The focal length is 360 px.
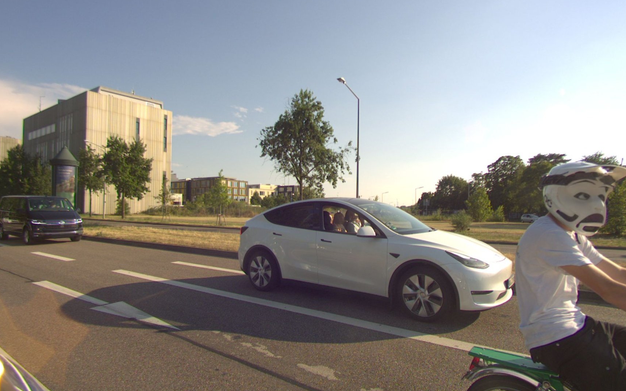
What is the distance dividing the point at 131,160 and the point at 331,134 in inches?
1160

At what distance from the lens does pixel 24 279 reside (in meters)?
7.68

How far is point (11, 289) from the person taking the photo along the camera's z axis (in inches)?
263

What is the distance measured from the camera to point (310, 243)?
5.65m

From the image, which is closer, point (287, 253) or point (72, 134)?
point (287, 253)

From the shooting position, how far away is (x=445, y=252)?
4.45m

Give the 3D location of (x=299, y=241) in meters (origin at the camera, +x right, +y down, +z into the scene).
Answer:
(-0.22, 0.72, 5.83)

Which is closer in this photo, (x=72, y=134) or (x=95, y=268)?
(x=95, y=268)

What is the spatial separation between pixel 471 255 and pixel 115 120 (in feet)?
274

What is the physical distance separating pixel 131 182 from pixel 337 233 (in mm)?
44598

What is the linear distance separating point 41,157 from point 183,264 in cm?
8264

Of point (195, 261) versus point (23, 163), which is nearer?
point (195, 261)

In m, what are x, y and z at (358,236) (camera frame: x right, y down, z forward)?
(0.67, 0.57, 5.24)

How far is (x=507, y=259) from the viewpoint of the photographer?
4729mm

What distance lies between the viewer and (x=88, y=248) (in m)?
13.4

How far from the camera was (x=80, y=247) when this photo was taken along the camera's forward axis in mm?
13676

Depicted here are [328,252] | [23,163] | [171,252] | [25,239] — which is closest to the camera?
[328,252]

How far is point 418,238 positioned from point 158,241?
11659 mm

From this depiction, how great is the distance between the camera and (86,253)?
12.0 meters

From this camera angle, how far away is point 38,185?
63583 mm

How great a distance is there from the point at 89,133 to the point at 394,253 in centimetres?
8044

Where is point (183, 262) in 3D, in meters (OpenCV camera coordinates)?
(-3.43, 1.75, 9.68)

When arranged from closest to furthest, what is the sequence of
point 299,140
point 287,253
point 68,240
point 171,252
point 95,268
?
point 287,253, point 95,268, point 171,252, point 68,240, point 299,140
